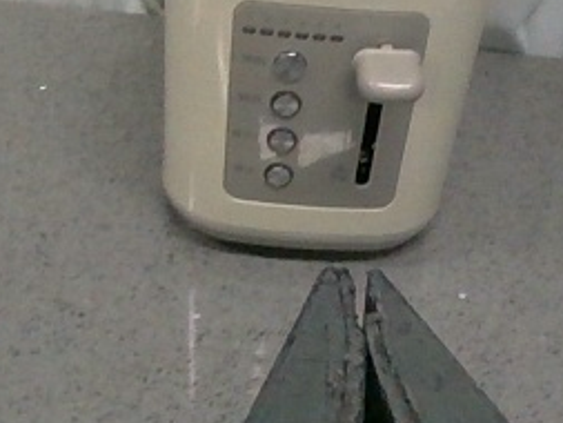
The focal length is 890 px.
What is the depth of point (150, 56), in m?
0.639
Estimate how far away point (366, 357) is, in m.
0.083
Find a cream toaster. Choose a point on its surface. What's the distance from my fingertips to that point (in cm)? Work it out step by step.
Where the fingertips would meet: at (347, 299), depth ≈ 10.2 cm
Cream toaster: at (305, 56), depth ≈ 39.1 cm
Ahead = object depth - fingertip depth = 39.1 - 10.2 = 28.9 cm
Right of the fingertips ≈ 1.1 cm
Down from the fingertips ≈ -5.4 cm
Straight-line distance = √(ahead² + right² + down²) = √(28.9² + 1.1² + (-5.4)²) = 29.4 cm
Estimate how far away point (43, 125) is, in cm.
56.2
